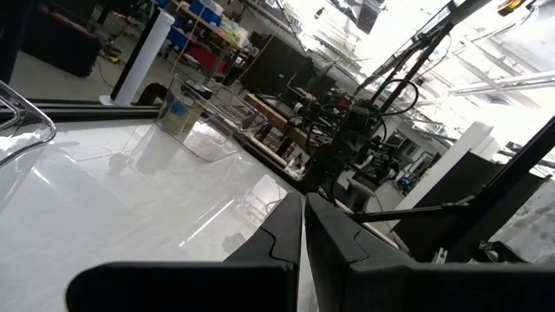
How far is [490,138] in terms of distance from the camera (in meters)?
4.016

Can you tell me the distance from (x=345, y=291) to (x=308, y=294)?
379 millimetres

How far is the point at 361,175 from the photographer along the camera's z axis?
202.2cm

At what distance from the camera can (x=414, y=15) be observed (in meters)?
3.969

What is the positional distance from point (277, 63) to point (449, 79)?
8.881 ft

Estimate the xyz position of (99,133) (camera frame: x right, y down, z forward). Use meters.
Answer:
(-0.274, -0.039, 0.423)

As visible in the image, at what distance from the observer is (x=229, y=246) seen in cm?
38.9

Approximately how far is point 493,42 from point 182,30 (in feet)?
14.237

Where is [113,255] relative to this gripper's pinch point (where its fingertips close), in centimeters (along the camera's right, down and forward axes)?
(-17.1, 7.5, 16.0)

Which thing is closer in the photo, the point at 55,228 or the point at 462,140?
the point at 55,228

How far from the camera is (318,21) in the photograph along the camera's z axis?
4.358 metres

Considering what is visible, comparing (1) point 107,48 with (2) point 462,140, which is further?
(2) point 462,140

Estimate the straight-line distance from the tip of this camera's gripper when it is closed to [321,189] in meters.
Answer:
0.679

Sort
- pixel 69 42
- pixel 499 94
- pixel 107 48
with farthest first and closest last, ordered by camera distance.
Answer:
pixel 499 94 → pixel 107 48 → pixel 69 42

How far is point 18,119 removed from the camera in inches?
13.19

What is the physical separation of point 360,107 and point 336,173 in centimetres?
19.1

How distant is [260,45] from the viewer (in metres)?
4.574

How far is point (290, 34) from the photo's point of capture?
14.717 ft

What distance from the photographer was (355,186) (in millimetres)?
2086

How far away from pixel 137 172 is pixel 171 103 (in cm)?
20.7

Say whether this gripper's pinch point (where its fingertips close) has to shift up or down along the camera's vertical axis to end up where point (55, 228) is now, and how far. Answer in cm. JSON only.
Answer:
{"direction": "down", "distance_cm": 4.5}

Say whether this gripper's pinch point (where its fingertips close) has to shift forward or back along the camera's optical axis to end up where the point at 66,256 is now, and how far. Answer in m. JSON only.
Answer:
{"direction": "forward", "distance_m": 0.132}

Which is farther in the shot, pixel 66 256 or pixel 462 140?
pixel 462 140

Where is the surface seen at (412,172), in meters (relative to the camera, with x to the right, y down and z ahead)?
(2.167, 0.221, 4.566)

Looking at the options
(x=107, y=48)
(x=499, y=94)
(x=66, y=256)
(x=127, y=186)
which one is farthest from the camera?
(x=499, y=94)

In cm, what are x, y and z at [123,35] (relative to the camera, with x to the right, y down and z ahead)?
(-224.2, -177.5, 399.8)

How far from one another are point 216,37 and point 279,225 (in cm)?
476.2
